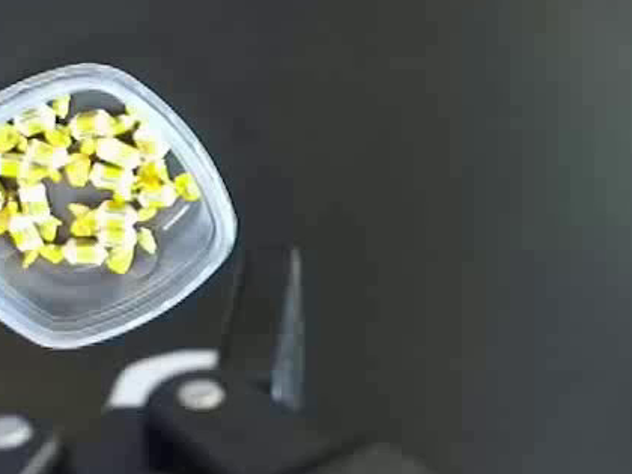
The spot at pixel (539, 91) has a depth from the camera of 30.2 in.
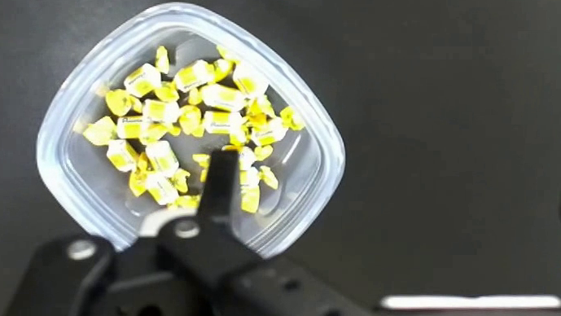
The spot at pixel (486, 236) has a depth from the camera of 18.7 in.
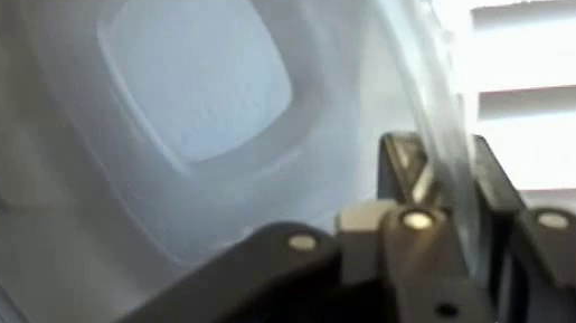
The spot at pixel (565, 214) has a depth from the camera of 5.2 in.
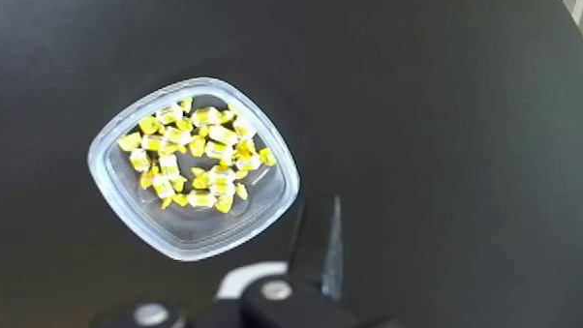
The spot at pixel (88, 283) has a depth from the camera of 33.0 in.
